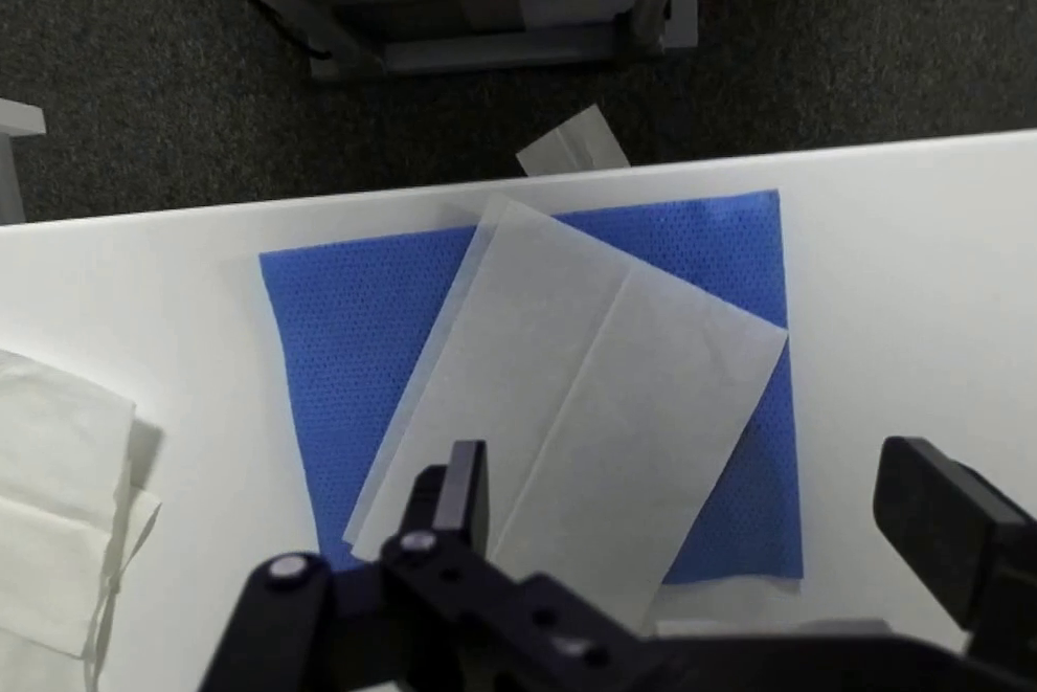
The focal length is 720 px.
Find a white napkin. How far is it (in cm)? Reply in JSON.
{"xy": [602, 370], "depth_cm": 34.5}
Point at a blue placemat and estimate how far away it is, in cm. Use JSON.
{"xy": [360, 289], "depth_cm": 34.7}
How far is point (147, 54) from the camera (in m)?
1.21
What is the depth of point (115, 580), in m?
0.39
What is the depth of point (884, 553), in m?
0.36
